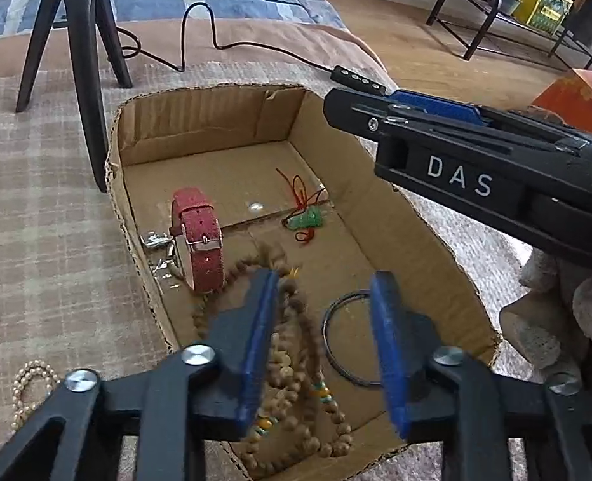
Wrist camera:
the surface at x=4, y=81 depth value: 29 cm
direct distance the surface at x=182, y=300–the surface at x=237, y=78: 26 cm
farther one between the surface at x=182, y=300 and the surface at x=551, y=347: the surface at x=182, y=300
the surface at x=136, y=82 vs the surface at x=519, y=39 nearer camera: the surface at x=136, y=82
